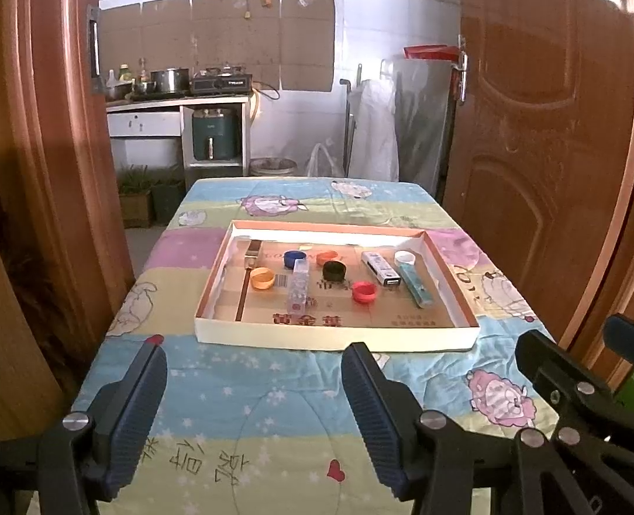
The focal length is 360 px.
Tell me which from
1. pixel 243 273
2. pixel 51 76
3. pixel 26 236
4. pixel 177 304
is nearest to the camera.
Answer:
pixel 51 76

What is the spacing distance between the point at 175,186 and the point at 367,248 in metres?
1.668

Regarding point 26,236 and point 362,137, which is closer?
point 26,236

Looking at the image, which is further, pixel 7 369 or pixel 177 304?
pixel 177 304

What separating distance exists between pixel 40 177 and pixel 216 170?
1.713 meters

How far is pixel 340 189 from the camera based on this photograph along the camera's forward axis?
77.8 centimetres

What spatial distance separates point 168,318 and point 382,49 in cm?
227.2

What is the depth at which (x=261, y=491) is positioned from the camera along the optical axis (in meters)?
0.221

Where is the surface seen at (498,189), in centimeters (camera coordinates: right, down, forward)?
(54.0, -19.3, 95.0)

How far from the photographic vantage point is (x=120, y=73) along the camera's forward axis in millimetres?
1835

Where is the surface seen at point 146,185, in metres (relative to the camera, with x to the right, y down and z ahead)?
(-0.989, -0.432, 1.908)

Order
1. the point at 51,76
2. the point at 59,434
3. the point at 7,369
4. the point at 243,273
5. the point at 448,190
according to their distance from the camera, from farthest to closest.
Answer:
the point at 448,190, the point at 243,273, the point at 51,76, the point at 7,369, the point at 59,434

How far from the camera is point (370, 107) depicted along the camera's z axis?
1.533 metres

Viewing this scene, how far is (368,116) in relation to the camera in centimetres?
155.7

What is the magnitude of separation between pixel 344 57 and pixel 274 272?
6.781ft

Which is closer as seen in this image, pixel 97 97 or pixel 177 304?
pixel 97 97

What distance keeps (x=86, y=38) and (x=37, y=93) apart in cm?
9.4

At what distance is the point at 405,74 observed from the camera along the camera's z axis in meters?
1.955

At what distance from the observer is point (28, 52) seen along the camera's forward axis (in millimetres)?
185

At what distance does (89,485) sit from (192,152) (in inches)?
77.89

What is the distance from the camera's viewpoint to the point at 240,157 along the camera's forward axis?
188.6 cm

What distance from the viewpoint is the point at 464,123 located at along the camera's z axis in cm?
114.0

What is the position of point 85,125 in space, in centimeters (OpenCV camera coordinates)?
(-22.2, -13.2, 28.1)
